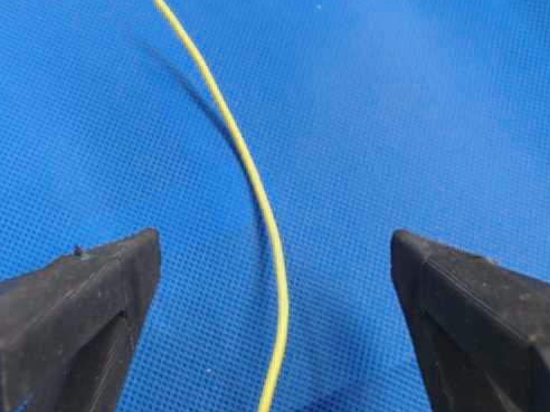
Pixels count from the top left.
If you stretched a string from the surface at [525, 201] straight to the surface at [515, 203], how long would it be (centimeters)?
0.3 centimetres
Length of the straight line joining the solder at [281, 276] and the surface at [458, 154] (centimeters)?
7.0 centimetres
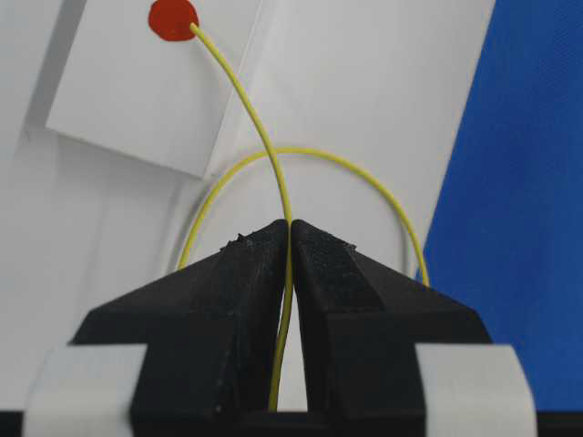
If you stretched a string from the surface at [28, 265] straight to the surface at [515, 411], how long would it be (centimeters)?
18.5 centimetres
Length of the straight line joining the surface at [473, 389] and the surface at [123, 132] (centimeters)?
15.6 centimetres
